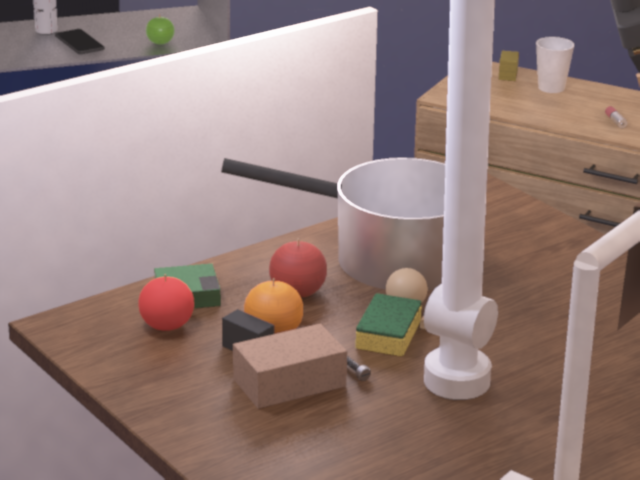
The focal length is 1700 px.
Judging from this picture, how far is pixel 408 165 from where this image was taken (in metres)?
2.505

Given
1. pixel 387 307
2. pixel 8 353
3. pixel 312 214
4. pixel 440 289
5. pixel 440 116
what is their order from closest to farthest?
pixel 440 289
pixel 387 307
pixel 8 353
pixel 312 214
pixel 440 116

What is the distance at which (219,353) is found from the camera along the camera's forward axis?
2.226 m

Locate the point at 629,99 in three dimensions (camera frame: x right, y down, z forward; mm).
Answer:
(658, -299, 3622)

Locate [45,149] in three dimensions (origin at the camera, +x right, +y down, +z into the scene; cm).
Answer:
(-41.6, -13.7, 258.0)

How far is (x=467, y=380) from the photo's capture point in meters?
2.117

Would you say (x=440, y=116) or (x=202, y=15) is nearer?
(x=440, y=116)

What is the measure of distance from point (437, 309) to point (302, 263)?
27.8 centimetres

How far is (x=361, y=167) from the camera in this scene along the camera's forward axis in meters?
2.479

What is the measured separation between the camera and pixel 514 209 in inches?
103.04

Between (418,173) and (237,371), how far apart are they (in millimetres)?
510

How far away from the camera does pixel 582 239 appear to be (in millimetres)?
2531

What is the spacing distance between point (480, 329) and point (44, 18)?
2280mm

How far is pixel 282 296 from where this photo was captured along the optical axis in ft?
7.304

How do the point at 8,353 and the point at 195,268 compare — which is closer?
the point at 195,268

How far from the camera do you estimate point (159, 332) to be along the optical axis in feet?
7.454

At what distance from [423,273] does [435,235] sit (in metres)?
0.060

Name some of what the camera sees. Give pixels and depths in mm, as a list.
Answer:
- sponge [388,324]: 2234 mm
- pot [371,233]: 2355 mm
